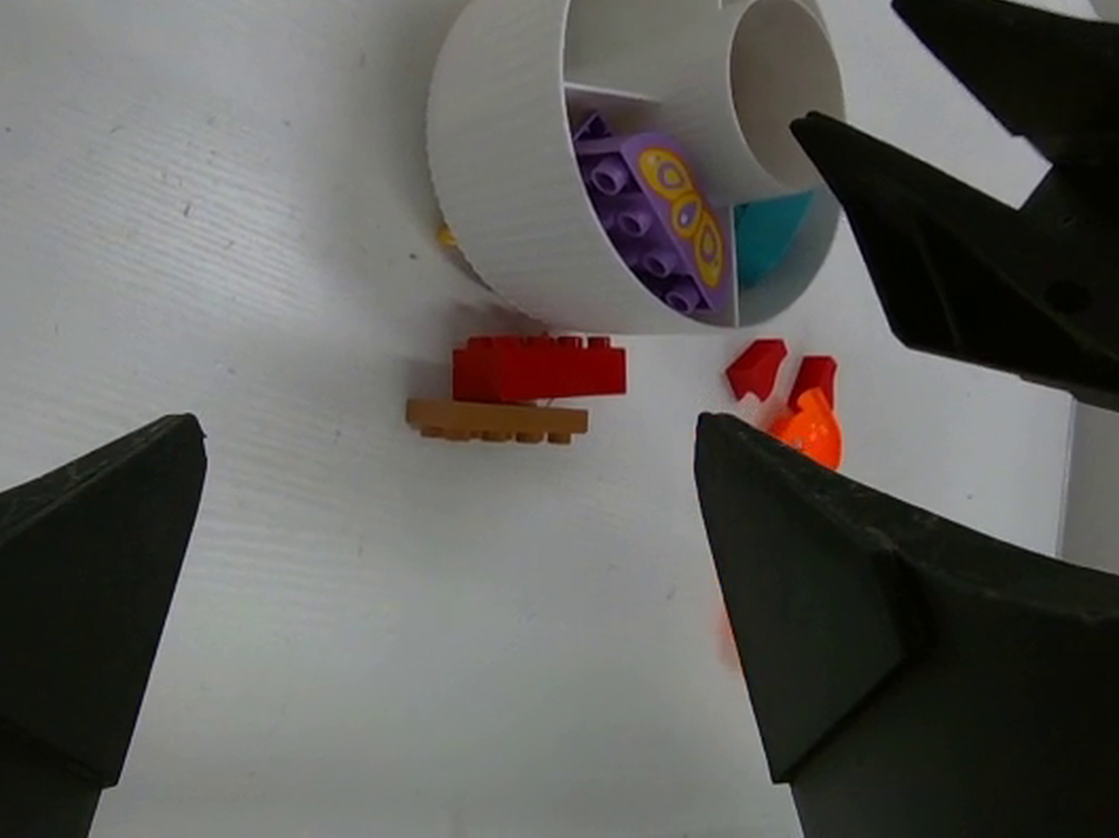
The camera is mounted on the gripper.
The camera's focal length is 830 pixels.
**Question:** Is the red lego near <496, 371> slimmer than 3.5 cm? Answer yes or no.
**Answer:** yes

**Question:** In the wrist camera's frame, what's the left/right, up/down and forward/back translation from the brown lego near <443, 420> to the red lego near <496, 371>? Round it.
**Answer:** right by 2 cm, up by 2 cm, forward by 0 cm

